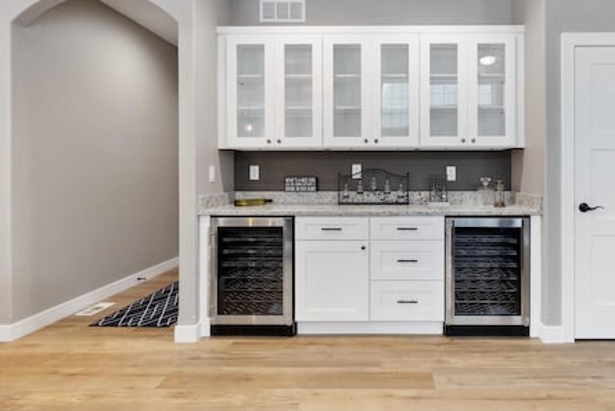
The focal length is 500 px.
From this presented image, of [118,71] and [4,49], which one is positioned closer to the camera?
[4,49]

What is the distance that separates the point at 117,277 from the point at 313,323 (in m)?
2.36

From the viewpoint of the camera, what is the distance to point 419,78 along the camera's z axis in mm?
3844

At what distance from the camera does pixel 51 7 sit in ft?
13.0

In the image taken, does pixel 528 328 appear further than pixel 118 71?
No

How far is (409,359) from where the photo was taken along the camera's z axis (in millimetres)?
3172

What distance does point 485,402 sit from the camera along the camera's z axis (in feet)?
8.34

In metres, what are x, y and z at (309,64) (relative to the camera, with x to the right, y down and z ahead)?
(0.02, -1.13, 3.95)

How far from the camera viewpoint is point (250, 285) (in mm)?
3747

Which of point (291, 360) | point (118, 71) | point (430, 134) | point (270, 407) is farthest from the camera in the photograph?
point (118, 71)

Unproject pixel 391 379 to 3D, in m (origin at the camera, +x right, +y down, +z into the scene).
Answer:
(0.48, 0.99, 2.87)

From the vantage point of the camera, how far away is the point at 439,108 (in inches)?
153

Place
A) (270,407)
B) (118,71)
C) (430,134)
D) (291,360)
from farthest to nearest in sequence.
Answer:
(118,71), (430,134), (291,360), (270,407)

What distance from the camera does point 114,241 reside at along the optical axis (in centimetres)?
506

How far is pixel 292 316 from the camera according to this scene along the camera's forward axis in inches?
145

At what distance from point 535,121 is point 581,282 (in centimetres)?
120

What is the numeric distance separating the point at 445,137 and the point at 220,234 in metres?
1.88

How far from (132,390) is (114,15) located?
3.54 metres

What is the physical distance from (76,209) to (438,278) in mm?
3057

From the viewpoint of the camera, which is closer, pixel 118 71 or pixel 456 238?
pixel 456 238

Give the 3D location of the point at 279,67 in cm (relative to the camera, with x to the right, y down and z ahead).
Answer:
(-22, -110, 393)

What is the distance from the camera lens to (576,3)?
3.27 meters

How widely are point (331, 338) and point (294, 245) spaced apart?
0.72 metres
